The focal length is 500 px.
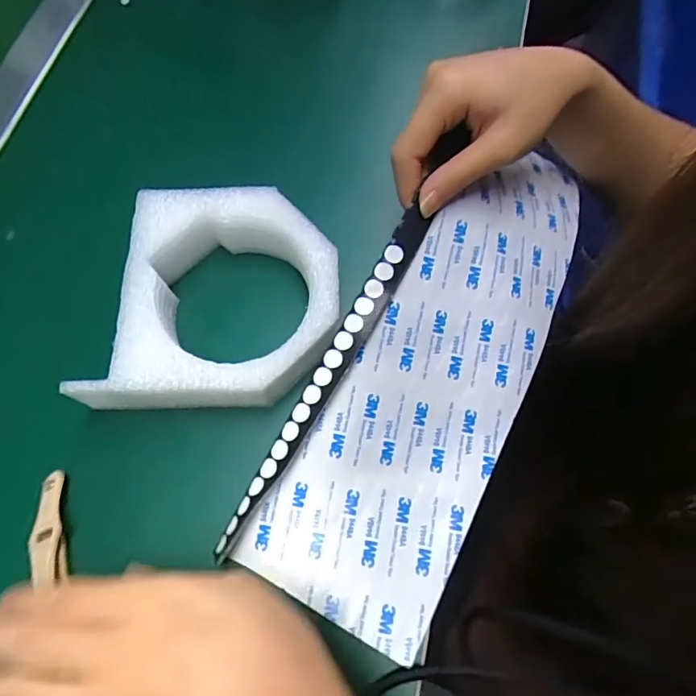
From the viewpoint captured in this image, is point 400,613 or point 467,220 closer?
point 400,613

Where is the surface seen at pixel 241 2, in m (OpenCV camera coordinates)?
(-0.089, -0.289, 0.420)

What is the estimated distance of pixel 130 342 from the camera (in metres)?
0.259

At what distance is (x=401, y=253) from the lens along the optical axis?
0.265 meters

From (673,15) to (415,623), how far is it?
80.2 centimetres

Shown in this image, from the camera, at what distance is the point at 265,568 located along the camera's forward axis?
0.251 meters

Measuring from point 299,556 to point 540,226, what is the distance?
23.3 centimetres

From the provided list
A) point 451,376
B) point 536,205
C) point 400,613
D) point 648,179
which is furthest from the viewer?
point 648,179

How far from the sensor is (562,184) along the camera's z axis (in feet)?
1.118

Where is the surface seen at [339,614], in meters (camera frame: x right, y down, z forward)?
(-0.004, 0.129, 0.242)

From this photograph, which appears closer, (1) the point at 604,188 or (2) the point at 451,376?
(2) the point at 451,376

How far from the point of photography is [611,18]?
74.3 cm

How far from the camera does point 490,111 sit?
0.244 metres

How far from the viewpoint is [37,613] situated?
0.186 metres

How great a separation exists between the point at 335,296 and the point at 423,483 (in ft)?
0.360

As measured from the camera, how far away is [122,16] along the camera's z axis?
0.419m

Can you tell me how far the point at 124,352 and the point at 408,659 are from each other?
0.203 metres

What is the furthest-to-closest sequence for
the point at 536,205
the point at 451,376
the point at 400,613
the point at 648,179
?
the point at 648,179 > the point at 536,205 > the point at 451,376 > the point at 400,613

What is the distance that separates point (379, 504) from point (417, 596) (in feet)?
0.151

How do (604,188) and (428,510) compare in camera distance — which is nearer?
(428,510)

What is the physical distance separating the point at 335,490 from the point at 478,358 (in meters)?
0.105

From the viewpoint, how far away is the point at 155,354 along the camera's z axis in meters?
0.256

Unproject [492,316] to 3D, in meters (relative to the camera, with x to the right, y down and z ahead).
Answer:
(0.080, -0.018, 0.278)
